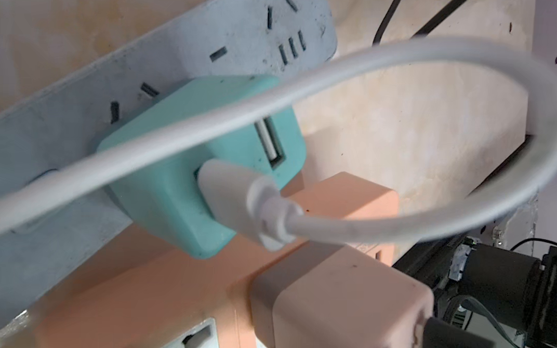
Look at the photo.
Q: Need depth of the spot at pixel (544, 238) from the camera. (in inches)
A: 23.9in
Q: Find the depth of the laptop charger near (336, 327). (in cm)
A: 9.7cm
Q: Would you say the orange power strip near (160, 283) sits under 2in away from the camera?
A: No
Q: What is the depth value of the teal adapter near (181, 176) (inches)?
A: 2.7in
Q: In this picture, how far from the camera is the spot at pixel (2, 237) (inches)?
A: 3.2in
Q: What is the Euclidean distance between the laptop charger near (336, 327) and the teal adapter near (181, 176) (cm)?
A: 6.1cm
